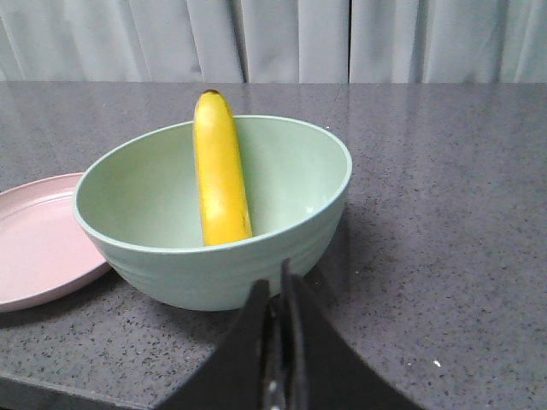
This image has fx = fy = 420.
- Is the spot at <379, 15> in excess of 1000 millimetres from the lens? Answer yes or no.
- No
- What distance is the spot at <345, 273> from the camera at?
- Roughly 341 millimetres.
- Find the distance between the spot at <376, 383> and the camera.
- The depth is 67 millimetres.
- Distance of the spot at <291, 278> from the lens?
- Looks like 114 millimetres.
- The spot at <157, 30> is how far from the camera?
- Looks like 796 millimetres.
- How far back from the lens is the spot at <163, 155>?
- 377 millimetres from the camera.
